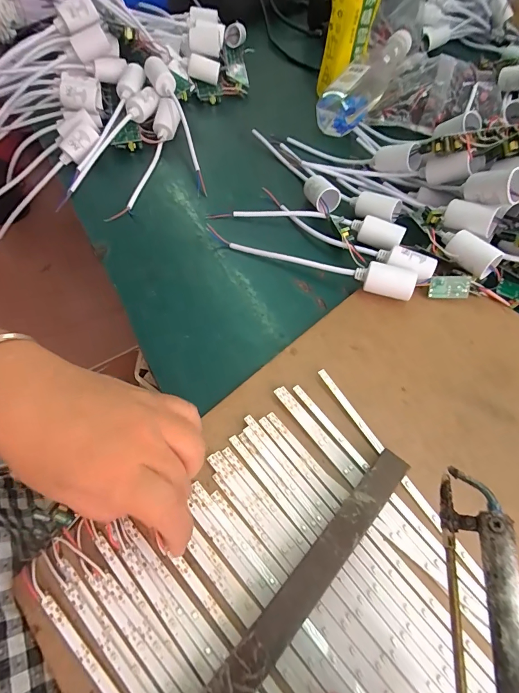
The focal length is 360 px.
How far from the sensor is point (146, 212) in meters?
0.402

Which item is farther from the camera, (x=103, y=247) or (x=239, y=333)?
(x=103, y=247)

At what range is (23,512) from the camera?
11.70 inches

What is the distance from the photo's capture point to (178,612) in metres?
0.210

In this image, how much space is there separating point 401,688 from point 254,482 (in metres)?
0.133

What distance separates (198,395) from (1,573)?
16.6 centimetres

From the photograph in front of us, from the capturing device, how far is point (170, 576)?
0.726 ft

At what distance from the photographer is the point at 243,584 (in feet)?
0.719

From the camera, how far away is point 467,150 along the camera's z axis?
1.112ft

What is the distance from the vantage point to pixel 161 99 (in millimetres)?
462

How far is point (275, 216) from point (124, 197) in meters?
0.173

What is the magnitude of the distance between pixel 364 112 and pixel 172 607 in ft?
1.919

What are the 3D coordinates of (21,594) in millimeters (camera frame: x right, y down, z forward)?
(-145, 150, 218)

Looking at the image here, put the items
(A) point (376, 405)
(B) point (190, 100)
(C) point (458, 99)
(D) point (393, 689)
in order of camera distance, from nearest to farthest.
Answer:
1. (D) point (393, 689)
2. (A) point (376, 405)
3. (C) point (458, 99)
4. (B) point (190, 100)

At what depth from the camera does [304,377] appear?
0.289m

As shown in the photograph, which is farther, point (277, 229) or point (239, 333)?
point (277, 229)

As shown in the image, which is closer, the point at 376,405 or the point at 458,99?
the point at 376,405

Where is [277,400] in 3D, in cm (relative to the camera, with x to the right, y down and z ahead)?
(1.4, 4.2, 27.9)

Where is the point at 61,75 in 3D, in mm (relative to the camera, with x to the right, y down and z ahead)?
(-257, -352, 466)

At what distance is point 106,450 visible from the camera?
182mm

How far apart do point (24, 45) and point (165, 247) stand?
38.0 centimetres

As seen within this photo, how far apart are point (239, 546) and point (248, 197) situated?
353 millimetres

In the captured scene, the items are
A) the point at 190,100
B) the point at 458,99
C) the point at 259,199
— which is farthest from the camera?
the point at 190,100
